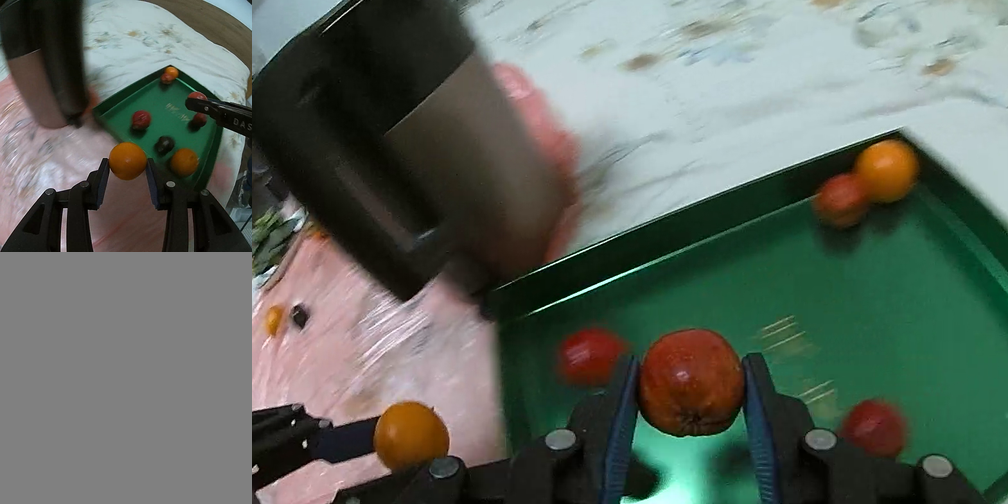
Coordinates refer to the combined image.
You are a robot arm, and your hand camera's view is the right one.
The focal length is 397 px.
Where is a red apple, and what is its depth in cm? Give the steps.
Location: (691, 382)
Edges: (638, 383), (743, 383)
Span in pixels = 743 - 638 = 105 px
Actual span ~ 2.9 cm
Depth = focal length * actual span / span in pixels = 397 * 2.9 / 105 = 11.0 cm
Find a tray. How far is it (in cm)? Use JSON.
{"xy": [925, 274], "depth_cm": 20.3}
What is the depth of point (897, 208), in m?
0.24
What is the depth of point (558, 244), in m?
0.28
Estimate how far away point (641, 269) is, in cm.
24.6
